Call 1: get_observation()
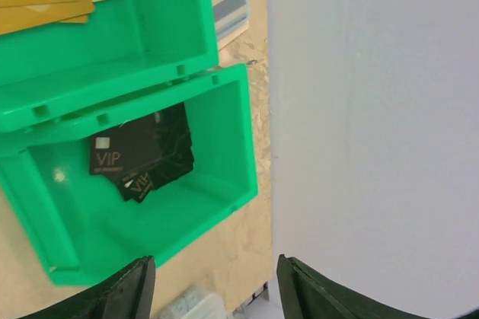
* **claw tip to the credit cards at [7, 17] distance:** 194 millimeters
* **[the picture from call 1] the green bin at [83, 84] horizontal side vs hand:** Left
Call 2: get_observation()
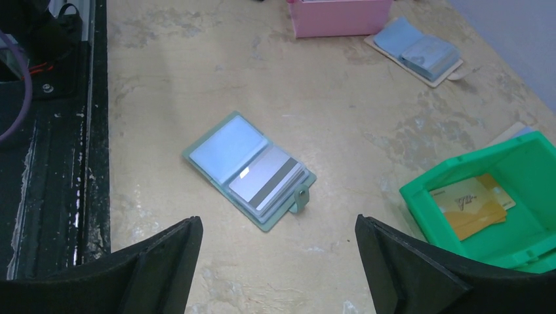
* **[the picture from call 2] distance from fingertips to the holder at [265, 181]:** 225 millimeters
